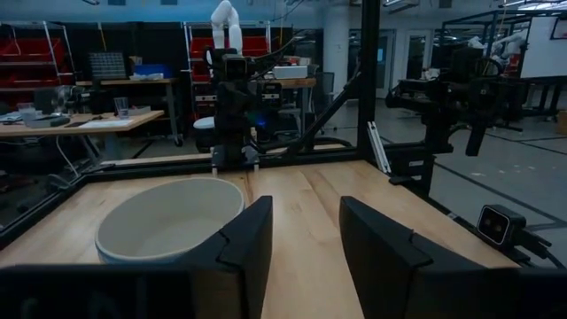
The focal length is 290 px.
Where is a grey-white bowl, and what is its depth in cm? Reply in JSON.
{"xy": [160, 224], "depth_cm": 41.4}
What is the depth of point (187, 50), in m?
4.614
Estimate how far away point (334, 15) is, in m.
5.183
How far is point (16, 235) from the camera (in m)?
0.503
